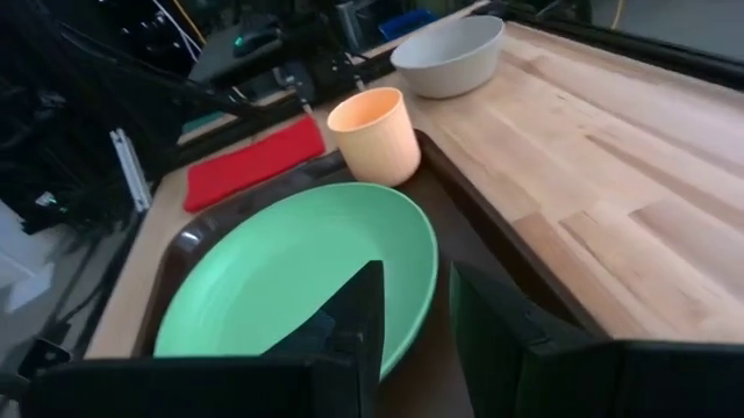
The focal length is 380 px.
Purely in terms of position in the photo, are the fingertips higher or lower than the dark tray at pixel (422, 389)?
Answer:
Higher
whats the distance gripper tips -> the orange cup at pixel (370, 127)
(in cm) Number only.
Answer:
28.3
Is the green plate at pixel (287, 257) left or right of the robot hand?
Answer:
left
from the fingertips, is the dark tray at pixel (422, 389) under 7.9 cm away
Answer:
No
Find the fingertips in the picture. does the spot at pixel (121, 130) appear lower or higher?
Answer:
Higher
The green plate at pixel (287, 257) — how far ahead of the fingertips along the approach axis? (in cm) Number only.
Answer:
26.0
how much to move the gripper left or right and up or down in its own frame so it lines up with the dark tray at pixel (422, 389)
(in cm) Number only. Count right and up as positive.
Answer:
[1.9, -14.7]
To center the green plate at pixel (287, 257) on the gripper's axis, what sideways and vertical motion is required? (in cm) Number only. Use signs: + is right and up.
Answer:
[-10.8, -13.2]
